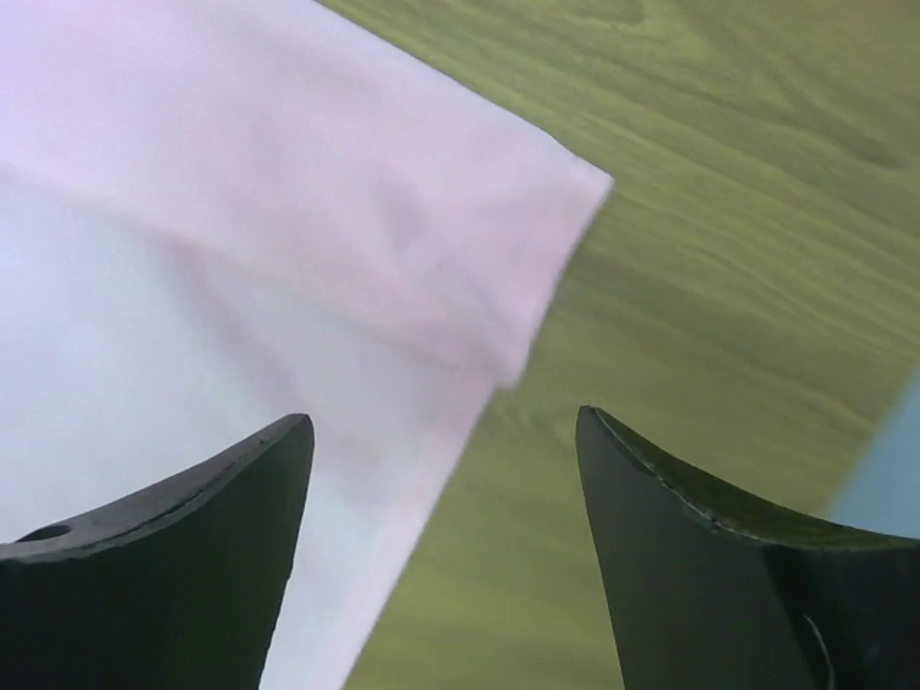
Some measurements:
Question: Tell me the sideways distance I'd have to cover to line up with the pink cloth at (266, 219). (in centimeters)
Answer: left 6.8 cm

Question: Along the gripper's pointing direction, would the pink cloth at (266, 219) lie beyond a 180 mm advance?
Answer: no

